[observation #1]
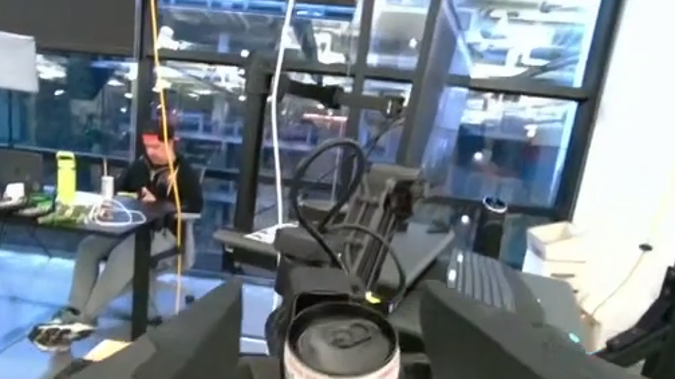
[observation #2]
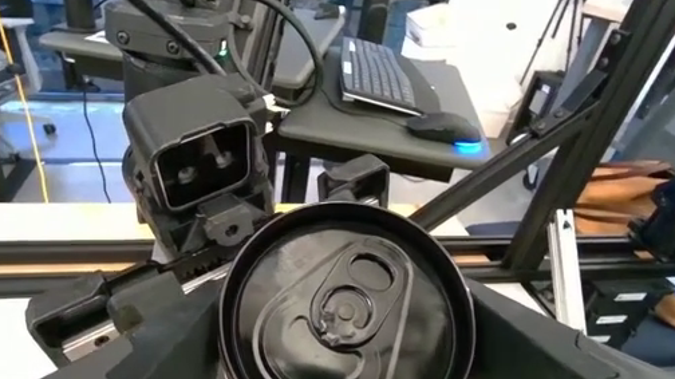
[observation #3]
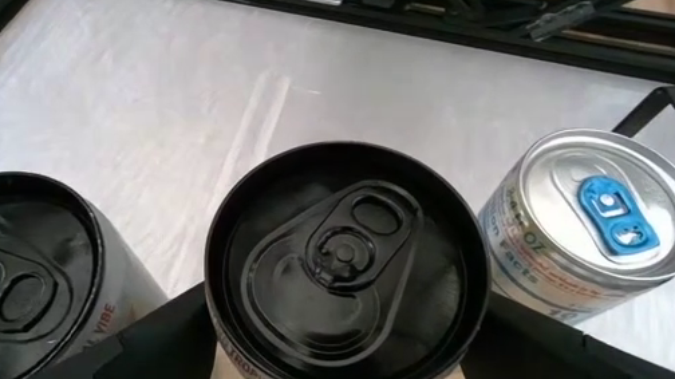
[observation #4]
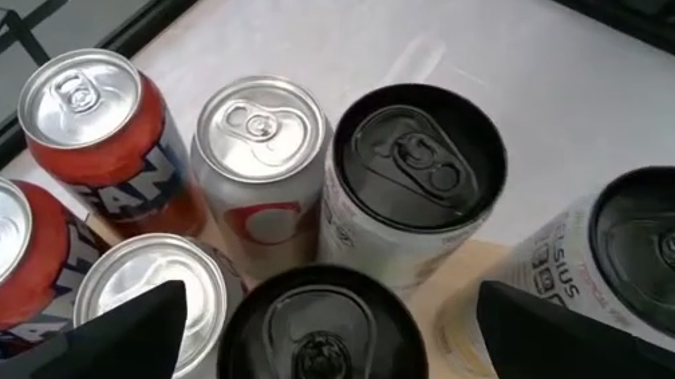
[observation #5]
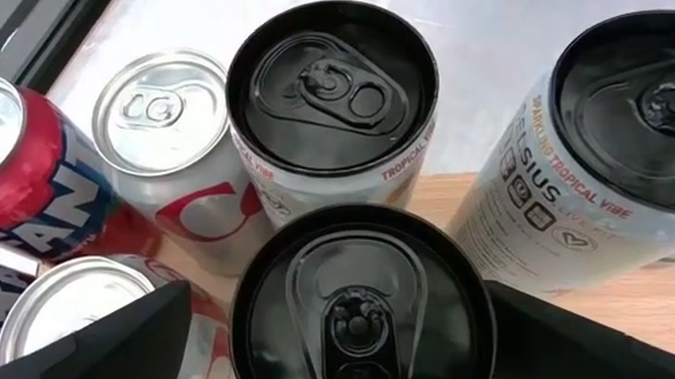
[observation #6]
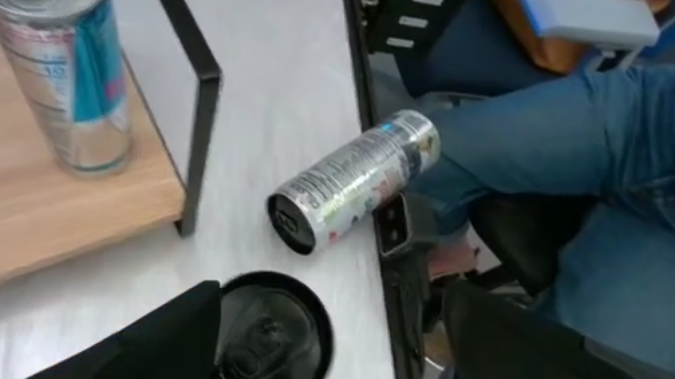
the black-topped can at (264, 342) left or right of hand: left
